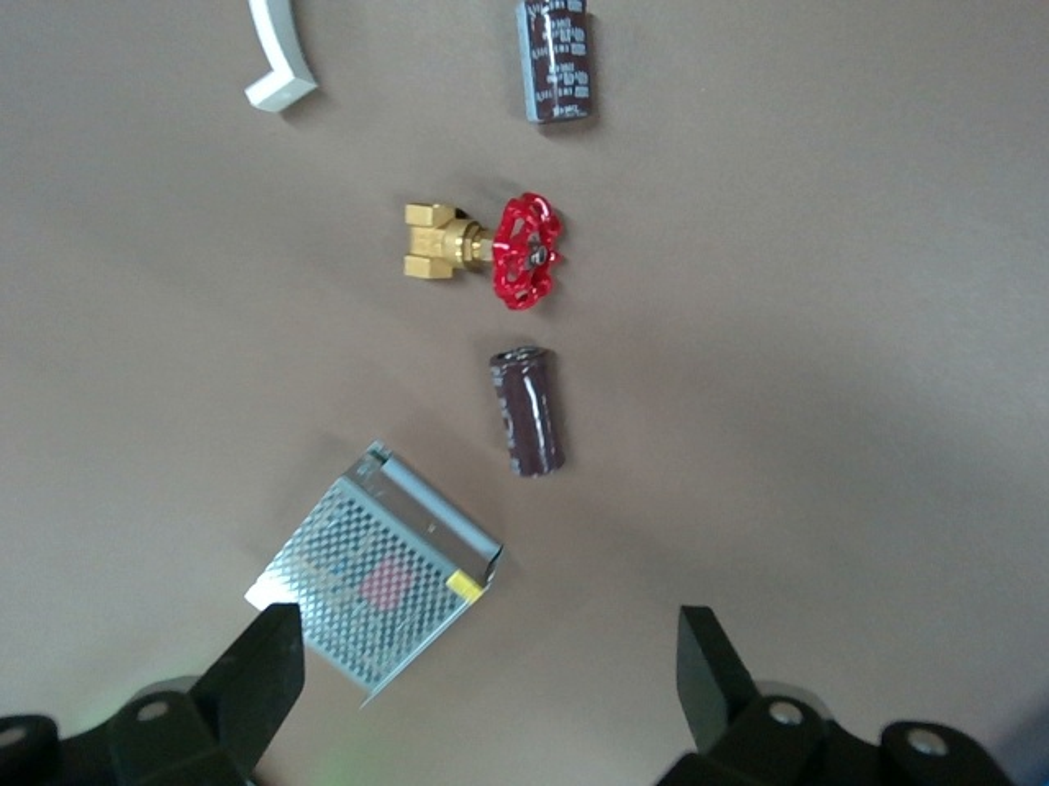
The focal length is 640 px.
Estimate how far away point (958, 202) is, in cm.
27.6
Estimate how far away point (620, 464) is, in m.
0.343
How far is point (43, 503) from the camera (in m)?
0.423
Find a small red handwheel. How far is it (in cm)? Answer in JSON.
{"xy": [526, 254], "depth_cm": 27.6}
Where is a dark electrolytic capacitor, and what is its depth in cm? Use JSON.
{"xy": [518, 369], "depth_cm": 31.0}
